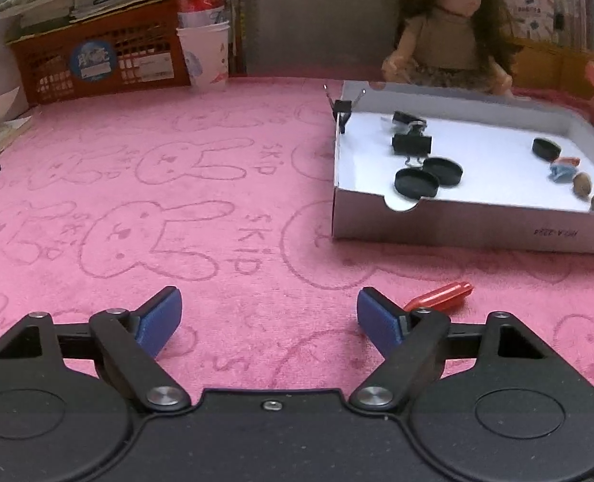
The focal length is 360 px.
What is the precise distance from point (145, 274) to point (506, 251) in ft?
0.738

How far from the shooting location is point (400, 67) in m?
0.410

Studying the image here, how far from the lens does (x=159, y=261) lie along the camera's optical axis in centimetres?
20.6

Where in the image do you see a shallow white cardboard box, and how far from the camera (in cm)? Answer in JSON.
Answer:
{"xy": [484, 228], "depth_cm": 19.4}

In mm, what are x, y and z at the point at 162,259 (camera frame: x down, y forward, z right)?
(12, 208, -82)

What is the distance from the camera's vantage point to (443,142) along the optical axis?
1.044 ft

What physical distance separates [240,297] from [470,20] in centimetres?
46.0

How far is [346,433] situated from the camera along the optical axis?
54 millimetres

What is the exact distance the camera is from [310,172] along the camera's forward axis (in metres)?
0.281

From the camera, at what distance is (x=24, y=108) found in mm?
516

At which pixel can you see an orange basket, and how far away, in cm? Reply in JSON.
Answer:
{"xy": [102, 58], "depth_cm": 48.8}

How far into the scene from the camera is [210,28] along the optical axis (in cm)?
40.9

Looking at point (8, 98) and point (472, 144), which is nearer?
point (472, 144)

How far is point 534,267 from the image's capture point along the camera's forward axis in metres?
0.191

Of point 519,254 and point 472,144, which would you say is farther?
point 472,144

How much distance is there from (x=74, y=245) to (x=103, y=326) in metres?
0.169

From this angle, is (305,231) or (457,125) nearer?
(305,231)

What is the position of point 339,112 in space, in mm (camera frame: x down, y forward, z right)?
(-109, 288, 37)

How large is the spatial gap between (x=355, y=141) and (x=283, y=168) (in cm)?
7.5
